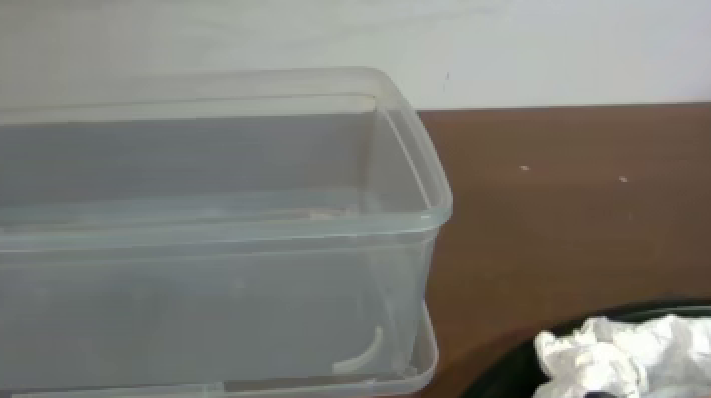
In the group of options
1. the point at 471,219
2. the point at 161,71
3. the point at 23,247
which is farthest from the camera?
the point at 161,71

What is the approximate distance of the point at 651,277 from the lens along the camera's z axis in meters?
0.42

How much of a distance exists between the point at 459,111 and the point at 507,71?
56mm

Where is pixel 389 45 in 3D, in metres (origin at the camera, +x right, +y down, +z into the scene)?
(0.029, -0.140, 0.603)

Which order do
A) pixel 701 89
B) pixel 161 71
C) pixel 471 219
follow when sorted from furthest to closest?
pixel 701 89, pixel 161 71, pixel 471 219

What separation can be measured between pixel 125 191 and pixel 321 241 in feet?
0.77

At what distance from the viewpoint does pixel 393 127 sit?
35.9cm

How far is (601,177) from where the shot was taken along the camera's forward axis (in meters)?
0.53

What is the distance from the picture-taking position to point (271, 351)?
312mm

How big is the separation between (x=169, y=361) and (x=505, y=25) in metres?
0.44

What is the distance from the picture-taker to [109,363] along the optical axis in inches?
11.77

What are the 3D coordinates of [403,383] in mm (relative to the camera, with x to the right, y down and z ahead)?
(22, 90, 324)

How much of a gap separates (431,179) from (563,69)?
15.27 inches

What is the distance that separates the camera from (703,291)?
41.2 centimetres

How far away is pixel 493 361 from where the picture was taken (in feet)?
1.15

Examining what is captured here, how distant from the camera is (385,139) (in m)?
0.38

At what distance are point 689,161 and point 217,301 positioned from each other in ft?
1.41

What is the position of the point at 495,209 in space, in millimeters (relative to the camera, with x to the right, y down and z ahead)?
(98, 7, 486)

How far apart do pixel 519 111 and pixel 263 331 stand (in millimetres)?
417

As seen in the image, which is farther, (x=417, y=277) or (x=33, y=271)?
(x=417, y=277)

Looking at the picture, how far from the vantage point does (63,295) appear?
0.27 meters

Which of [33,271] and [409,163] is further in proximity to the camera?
[409,163]

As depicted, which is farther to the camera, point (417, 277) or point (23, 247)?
point (417, 277)
